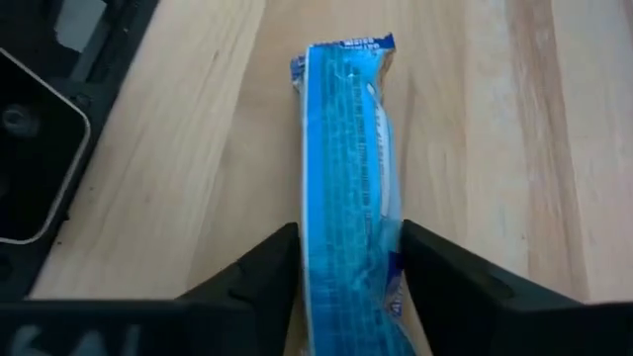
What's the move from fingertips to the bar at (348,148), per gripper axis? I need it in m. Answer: left 0.002 metres, then up 0.033 metres, then back 0.012 metres
